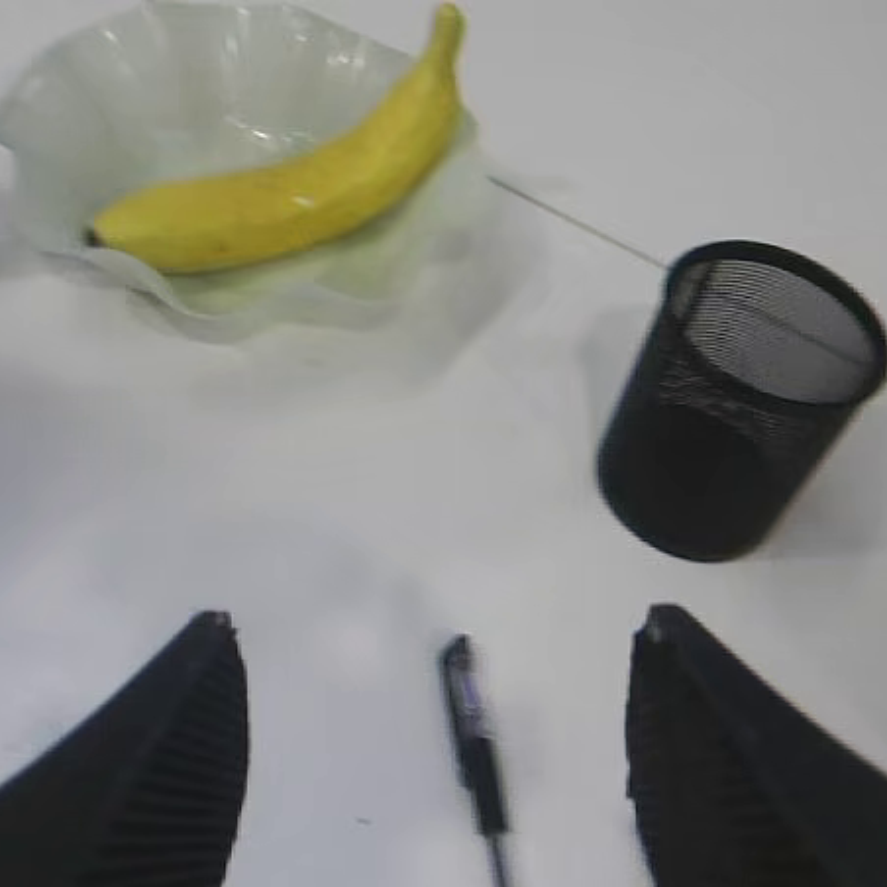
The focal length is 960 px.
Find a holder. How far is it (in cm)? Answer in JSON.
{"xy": [744, 403], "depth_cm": 32.7}
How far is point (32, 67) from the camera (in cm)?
44.0
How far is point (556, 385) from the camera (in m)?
0.452
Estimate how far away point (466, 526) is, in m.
0.396
